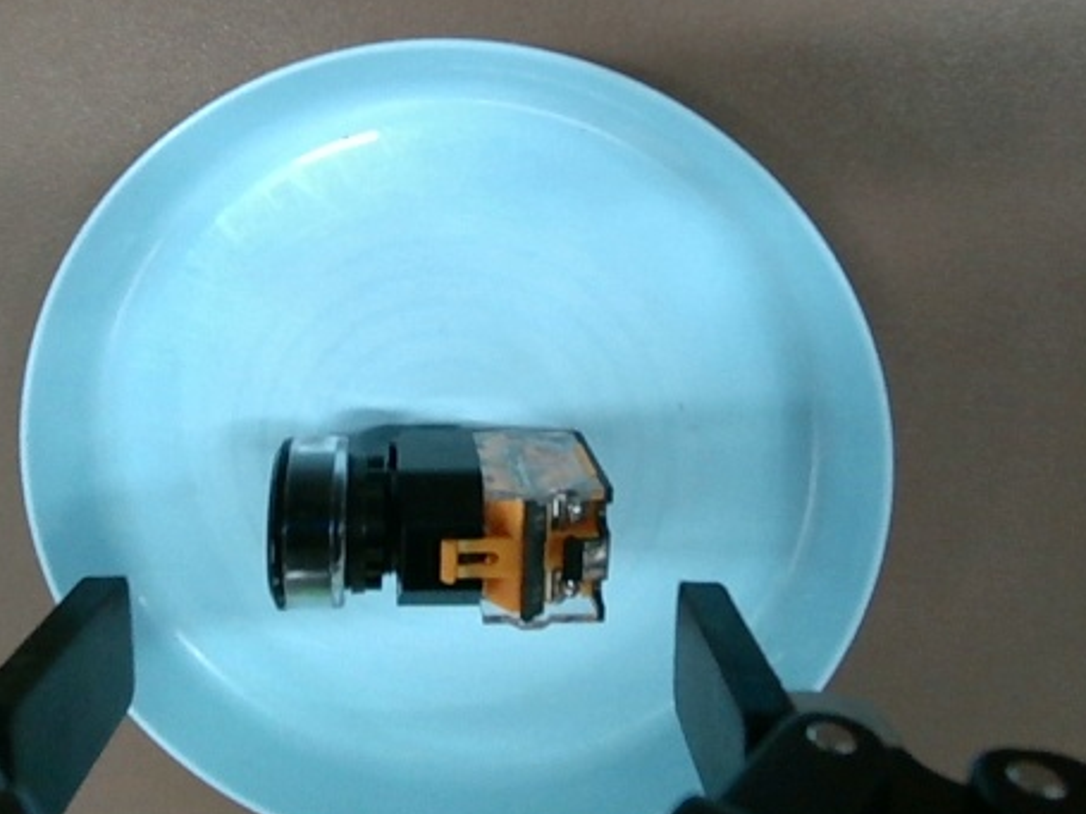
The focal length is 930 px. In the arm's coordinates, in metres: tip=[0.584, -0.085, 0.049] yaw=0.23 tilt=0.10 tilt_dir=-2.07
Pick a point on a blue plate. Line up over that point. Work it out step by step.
Blue plate: at (402, 230)
Where the gripper would land: (412, 592)
Offset right in the picture ≈ -0.005 m
Offset up in the picture ≈ 0.067 m
Picture right, in the arm's axes = (cos(yaw), sin(yaw)) = (cos(0.23), sin(0.23)) = (0.974, 0.228)
Picture up, in the arm's axes = (-sin(yaw), cos(yaw)) = (-0.228, 0.974)
Move = offset right * picture right + offset up * picture up = -0.005 * (0.974, 0.228) + 0.067 * (-0.228, 0.974) = (-0.020, 0.064) m
Target = tip + move = (0.584, -0.085) + (-0.020, 0.064) = (0.564, -0.021) m
Distance to move = sqrt((-0.020)^2 + 0.064^2) = 0.067 m
Already lined up (within 0.02 m)? 0.067 >= 0.02, so no
